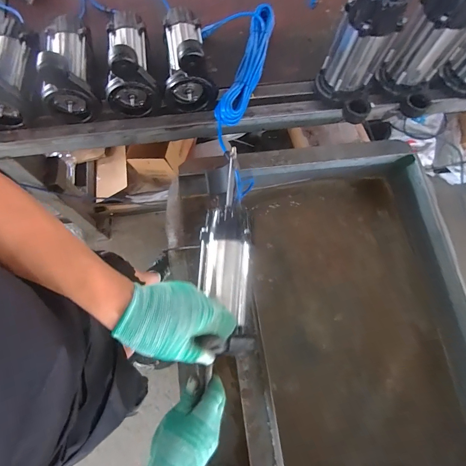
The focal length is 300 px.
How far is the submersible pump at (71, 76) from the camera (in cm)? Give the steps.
Endpoints: (58, 17), (75, 124)
Physical size ≈ 24.4 cm
Apparent size = √((75 − 58)² + (124 − 17)²) = 108 px
Depth = focal length × physical size ÷ apparent size = 300 × 24.4 ÷ 108 = 67.8 cm
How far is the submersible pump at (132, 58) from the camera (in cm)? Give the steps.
Endpoints: (132, 13), (132, 117)
Physical size ≈ 23.7 cm
Apparent size = 117 − 13 = 104 px
Depth = focal length × physical size ÷ apparent size = 300 × 23.7 ÷ 104 = 68.4 cm
